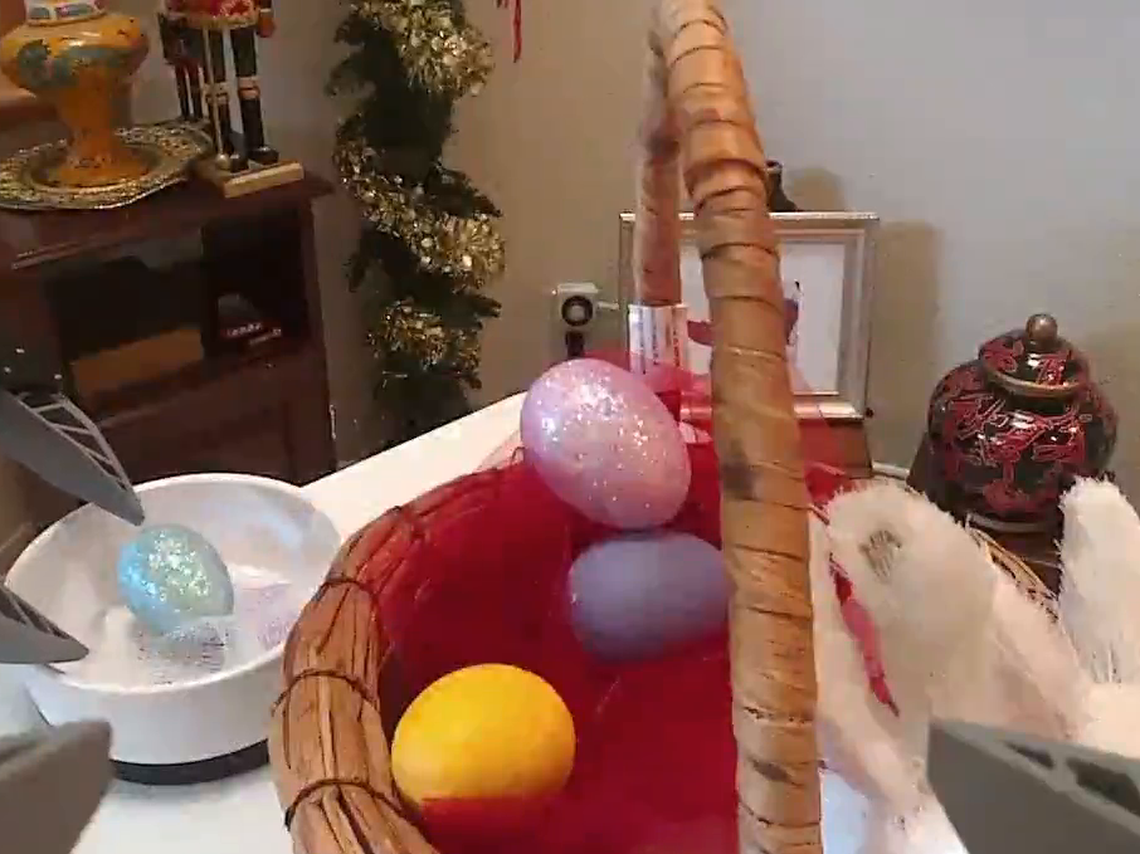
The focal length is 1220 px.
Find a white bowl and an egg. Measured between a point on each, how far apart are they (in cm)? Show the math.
White bowl: at (167, 709), depth: about 42.1 cm
Egg: at (481, 736), depth: about 28.5 cm
Difference across the image: about 11.7 cm
Depth difference = 42.1 - 28.5 = 13.6 cm
Straight-line distance = sqrt(difference across the image^2 + depth difference^2) = sqrt(11.7^2 + 13.6^2) = 17.9 cm
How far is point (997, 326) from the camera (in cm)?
157.3
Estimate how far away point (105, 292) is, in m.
1.290
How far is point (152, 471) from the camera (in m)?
1.276
